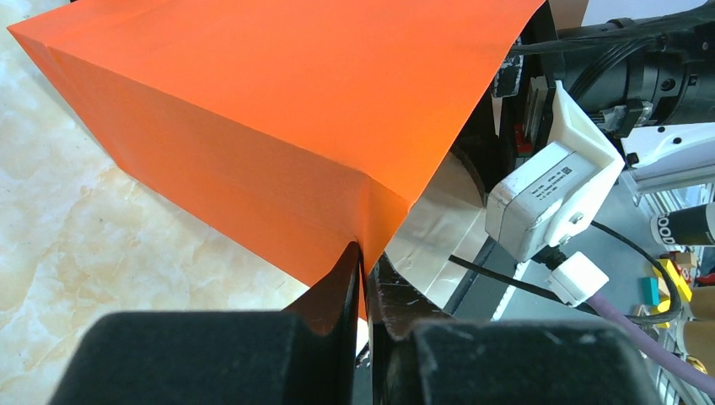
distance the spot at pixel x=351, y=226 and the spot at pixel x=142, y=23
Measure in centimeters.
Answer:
16.4 cm.
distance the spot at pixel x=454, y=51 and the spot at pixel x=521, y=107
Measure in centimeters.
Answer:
8.3 cm.
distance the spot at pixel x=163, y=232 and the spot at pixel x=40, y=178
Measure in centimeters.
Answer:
8.9 cm.
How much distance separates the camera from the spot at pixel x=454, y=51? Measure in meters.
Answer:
0.140 m.
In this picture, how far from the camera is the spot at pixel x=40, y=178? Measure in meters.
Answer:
0.261 m.
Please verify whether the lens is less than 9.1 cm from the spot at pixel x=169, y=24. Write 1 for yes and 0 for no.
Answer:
0
